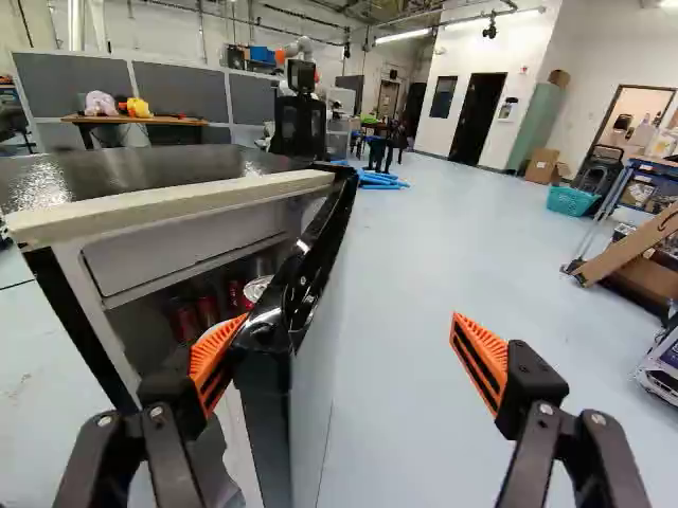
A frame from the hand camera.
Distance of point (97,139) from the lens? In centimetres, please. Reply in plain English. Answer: From the lens, point (97,139) is about 229 cm away.
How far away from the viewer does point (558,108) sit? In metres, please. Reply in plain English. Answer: Point (558,108) lies at roughly 5.56 m from the camera.
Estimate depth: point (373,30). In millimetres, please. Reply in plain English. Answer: The z-distance from the camera to point (373,30) is 6914 mm.
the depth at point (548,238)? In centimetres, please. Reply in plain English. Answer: The camera is separated from point (548,238) by 265 cm.
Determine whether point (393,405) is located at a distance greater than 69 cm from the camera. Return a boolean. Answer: true
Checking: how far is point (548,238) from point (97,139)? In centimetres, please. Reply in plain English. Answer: The distance from point (548,238) to point (97,139) is 456 cm.
